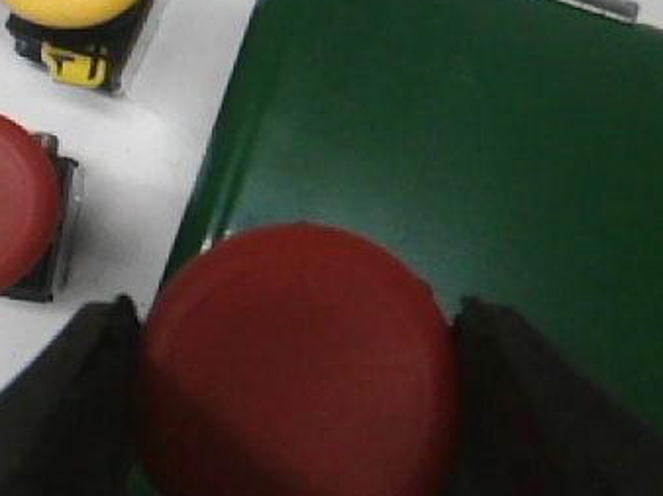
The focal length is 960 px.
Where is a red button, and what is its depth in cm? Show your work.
Pixel: (299, 369)
Endpoints: (138, 397), (456, 397)
Apparent size = 456 − 138 = 318 px
True size ≈ 3.9 cm
Depth = focal length × true size ÷ apparent size = 960 × 3.9 ÷ 318 = 11.8 cm
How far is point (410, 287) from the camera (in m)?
0.123
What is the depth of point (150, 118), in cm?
26.4
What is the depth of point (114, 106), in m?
0.264
